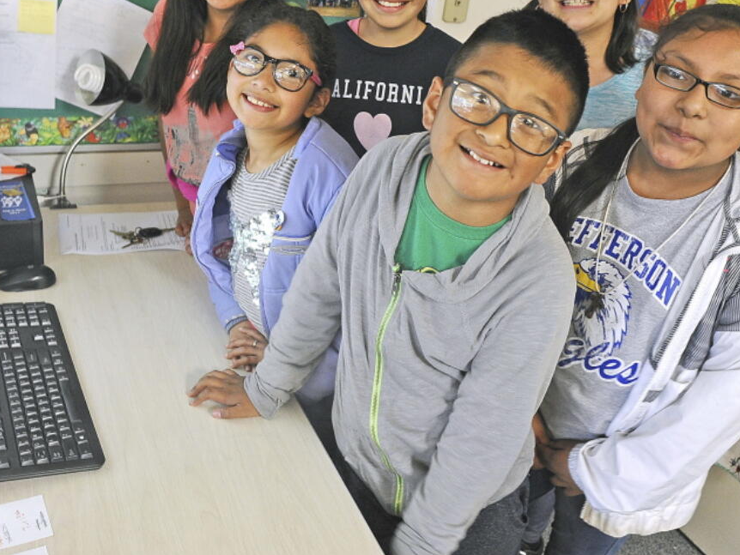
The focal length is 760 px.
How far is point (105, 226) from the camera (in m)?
1.739
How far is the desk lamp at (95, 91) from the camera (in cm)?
179.4
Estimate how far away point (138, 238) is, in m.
1.735
